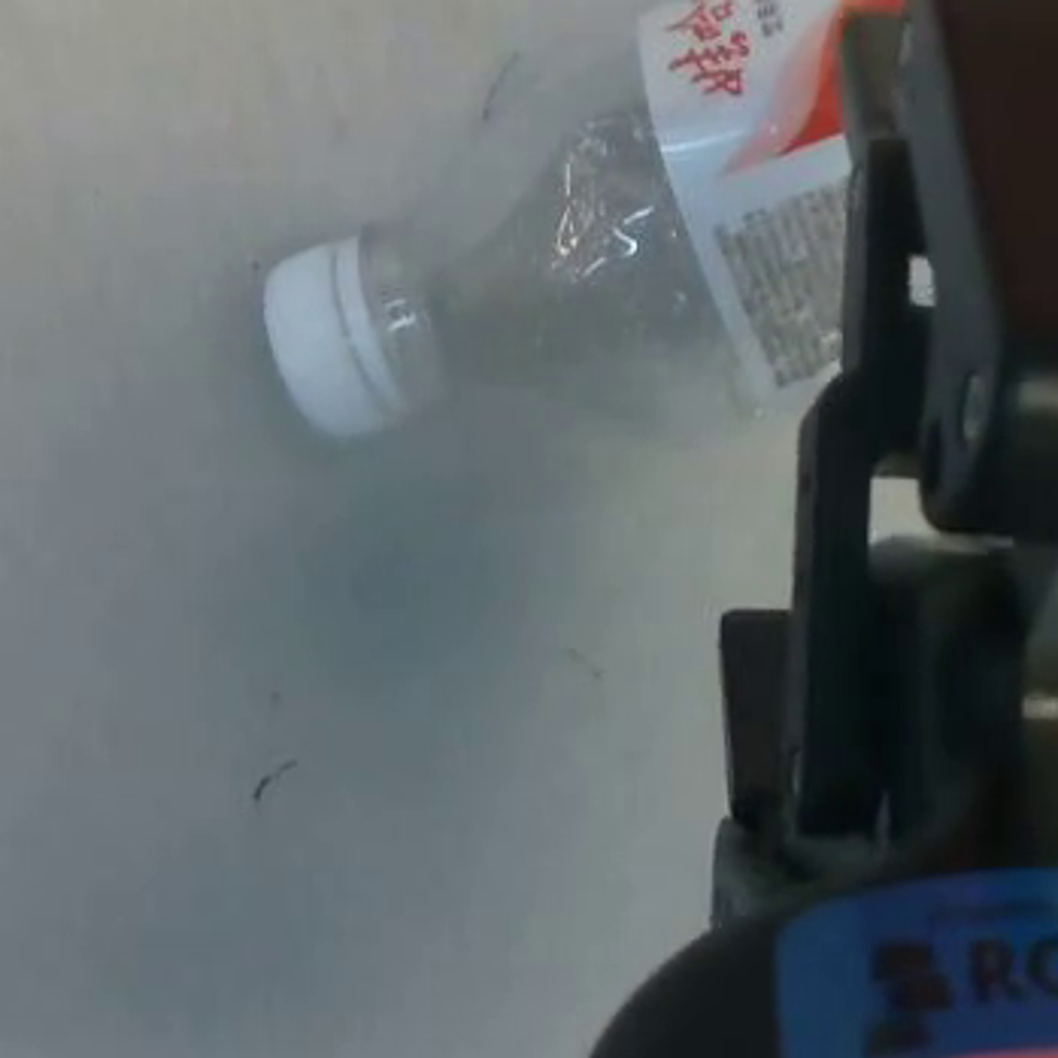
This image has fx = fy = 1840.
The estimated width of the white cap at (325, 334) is 0.02 meters.
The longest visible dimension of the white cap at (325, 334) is 0.03 meters.
